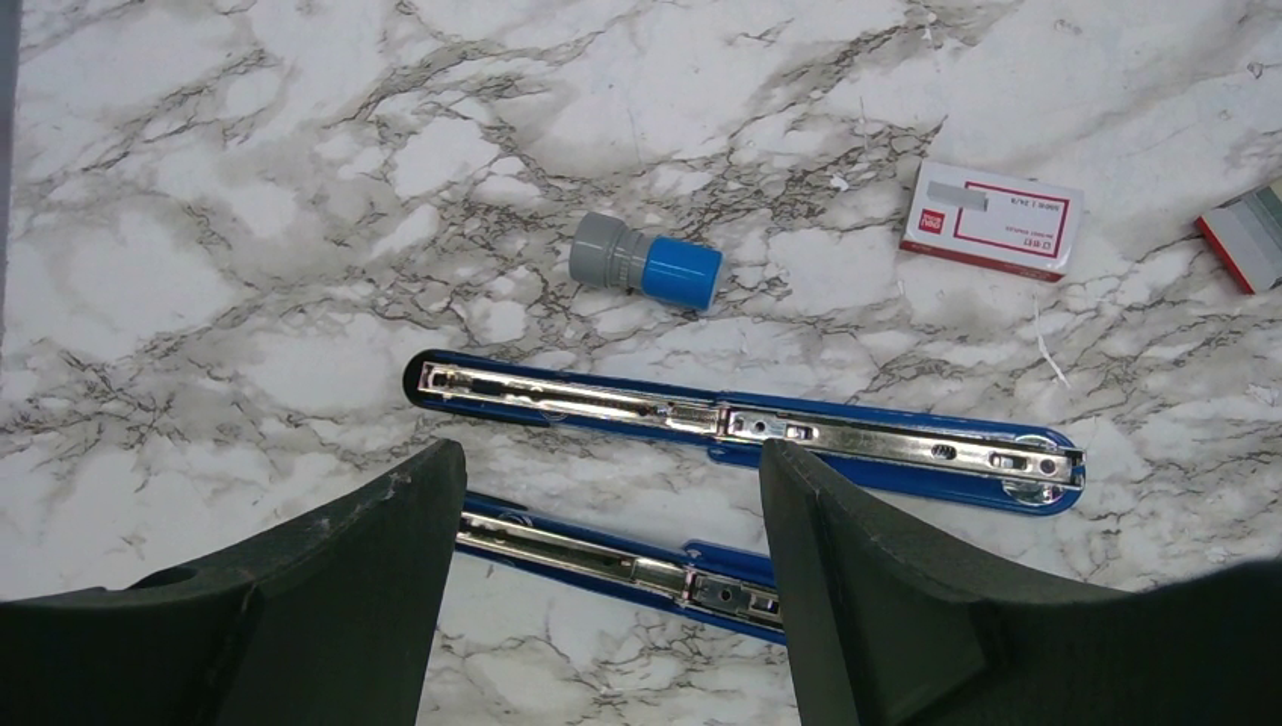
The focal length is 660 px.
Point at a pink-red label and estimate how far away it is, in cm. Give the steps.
Pixel: (992, 220)
Edges: (912, 202), (1074, 238)
Apparent span = √((1074 - 912)² + (238 - 202)²) = 166 px
True span ≈ 6.8 cm
Depth = focal length × true span / apparent span = 660 × 6.8 / 166 = 27.0 cm
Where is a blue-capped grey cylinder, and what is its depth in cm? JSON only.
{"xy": [647, 260], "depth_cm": 28.4}
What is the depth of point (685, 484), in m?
0.29
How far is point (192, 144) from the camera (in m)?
0.36
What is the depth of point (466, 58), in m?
0.35
